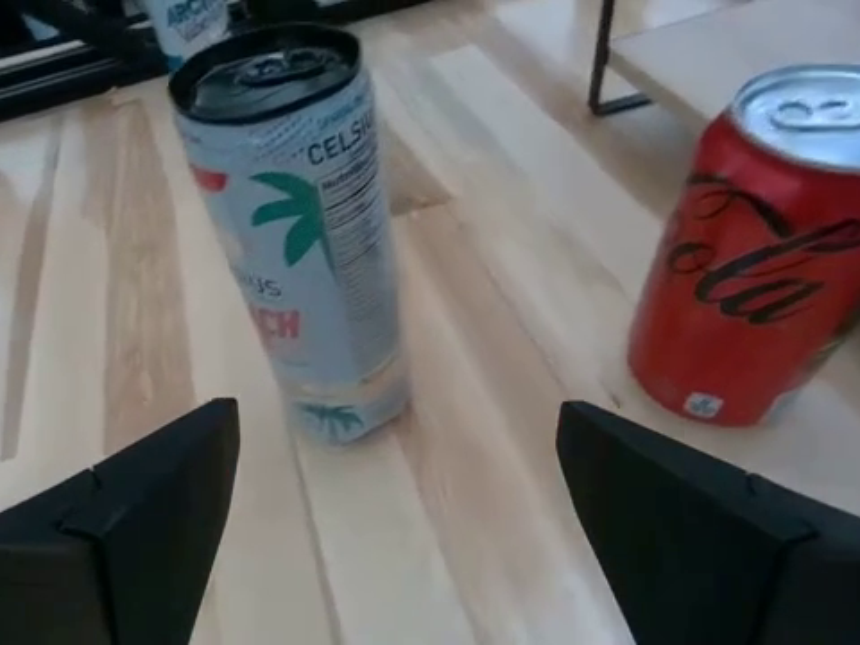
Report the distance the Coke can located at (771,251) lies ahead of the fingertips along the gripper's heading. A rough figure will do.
3 inches
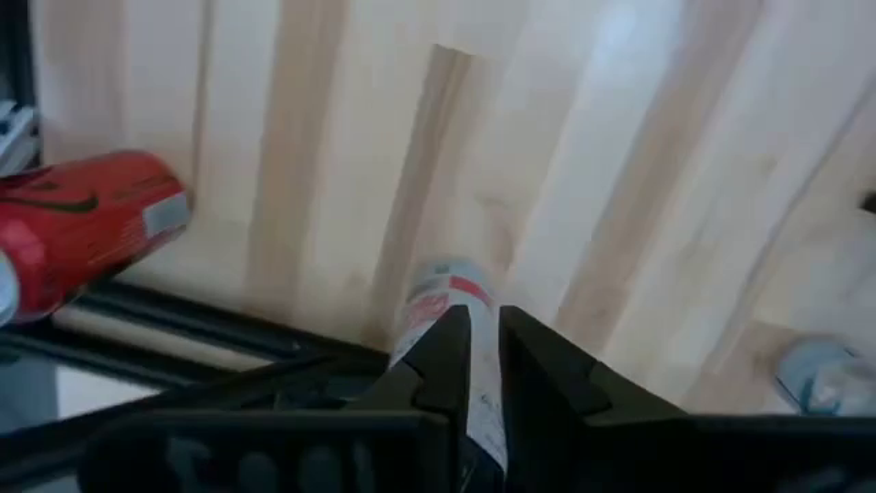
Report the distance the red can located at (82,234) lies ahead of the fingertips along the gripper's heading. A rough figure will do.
4 inches
